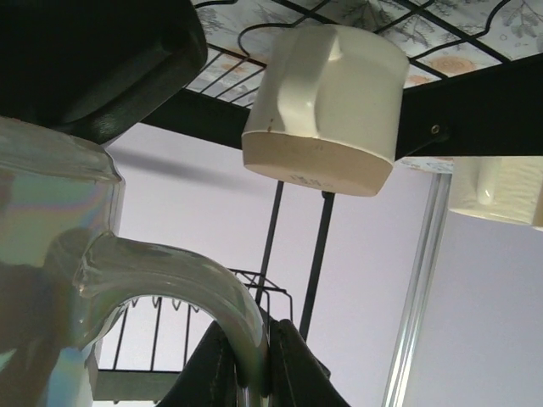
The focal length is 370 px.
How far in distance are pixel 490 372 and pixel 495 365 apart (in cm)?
1.6

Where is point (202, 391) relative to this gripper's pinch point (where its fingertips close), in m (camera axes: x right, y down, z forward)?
(-0.005, -0.005, -0.038)

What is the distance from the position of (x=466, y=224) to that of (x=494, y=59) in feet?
1.978

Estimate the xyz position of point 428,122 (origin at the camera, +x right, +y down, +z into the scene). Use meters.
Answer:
(0.099, -0.051, 0.239)

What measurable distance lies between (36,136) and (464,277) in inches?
30.86

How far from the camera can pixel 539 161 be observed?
433 millimetres

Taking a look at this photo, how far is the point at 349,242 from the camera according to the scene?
72.6 centimetres

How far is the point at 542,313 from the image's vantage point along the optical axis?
0.596m

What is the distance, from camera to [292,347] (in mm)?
72

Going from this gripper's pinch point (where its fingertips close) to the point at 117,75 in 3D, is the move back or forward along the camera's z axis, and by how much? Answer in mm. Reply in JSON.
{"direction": "forward", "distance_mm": 54}

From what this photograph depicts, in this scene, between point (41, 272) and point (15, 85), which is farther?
point (15, 85)

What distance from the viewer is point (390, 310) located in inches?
31.00

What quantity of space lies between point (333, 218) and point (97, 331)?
648mm

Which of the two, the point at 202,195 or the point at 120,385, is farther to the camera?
the point at 202,195

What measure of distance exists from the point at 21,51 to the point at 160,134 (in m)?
0.412

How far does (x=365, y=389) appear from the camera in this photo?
77.6 centimetres

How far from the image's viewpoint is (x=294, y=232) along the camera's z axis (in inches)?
26.43

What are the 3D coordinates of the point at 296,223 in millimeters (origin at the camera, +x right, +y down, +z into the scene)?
(43, 36, 672)

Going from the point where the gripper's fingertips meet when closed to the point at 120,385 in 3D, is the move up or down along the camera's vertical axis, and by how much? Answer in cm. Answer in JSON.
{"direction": "down", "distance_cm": 6.8}

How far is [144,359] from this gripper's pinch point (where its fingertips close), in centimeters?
56.7

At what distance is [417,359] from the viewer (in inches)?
30.39

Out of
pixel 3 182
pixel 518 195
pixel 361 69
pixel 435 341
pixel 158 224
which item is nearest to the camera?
pixel 3 182

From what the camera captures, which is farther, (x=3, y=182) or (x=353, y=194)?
(x=353, y=194)

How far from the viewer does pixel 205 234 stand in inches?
23.60

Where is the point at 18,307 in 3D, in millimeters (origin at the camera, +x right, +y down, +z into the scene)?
(-49, 20, 67)

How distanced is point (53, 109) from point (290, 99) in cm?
10.3

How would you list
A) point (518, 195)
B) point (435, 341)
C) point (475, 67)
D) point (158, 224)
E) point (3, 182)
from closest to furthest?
1. point (3, 182)
2. point (475, 67)
3. point (518, 195)
4. point (158, 224)
5. point (435, 341)
